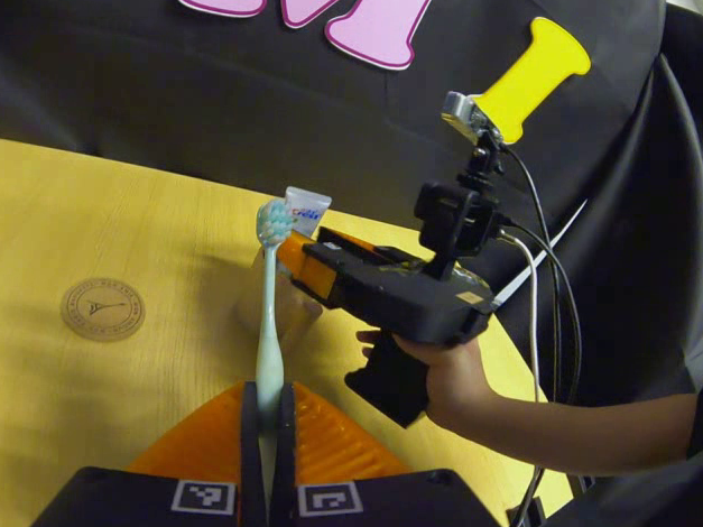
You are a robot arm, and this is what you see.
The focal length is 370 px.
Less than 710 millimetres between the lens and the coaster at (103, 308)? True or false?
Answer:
True
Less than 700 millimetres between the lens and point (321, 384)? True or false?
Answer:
True
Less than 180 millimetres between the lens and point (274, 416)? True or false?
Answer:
True
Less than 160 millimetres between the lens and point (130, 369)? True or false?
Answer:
False
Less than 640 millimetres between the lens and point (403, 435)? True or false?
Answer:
True
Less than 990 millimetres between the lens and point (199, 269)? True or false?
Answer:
True
